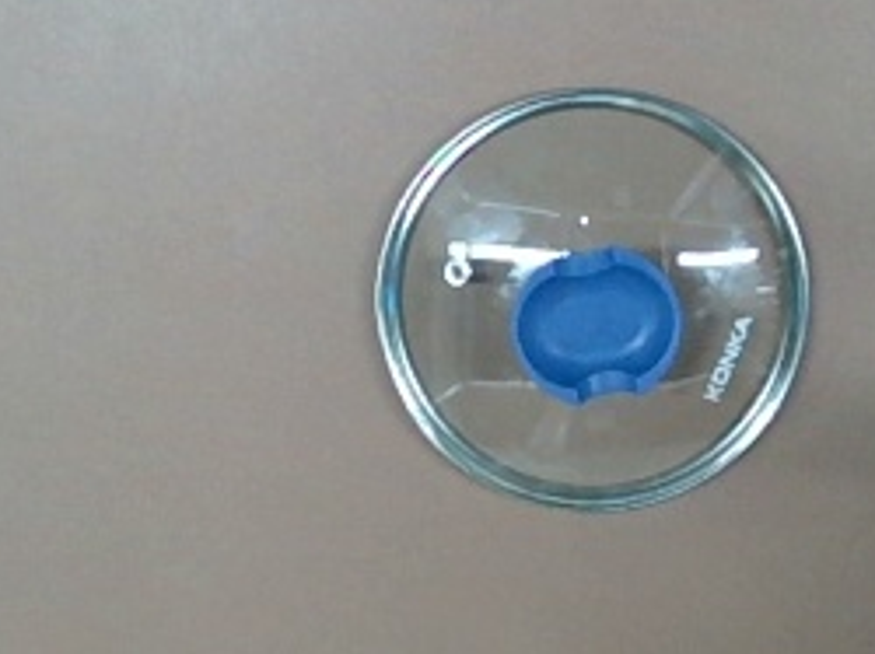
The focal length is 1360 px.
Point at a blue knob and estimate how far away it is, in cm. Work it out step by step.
Pixel: (596, 313)
Endpoints: (517, 334), (680, 312)
Apparent span = sqrt((680 - 517)^2 + (334 - 312)^2) = 164 px
Physical span ≈ 6.1 cm
Depth = focal length * physical span / apparent span = 1360 * 6.1 / 164 = 50.6 cm
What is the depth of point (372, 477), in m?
0.569
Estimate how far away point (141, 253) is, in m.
0.559
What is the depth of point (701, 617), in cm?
57.1
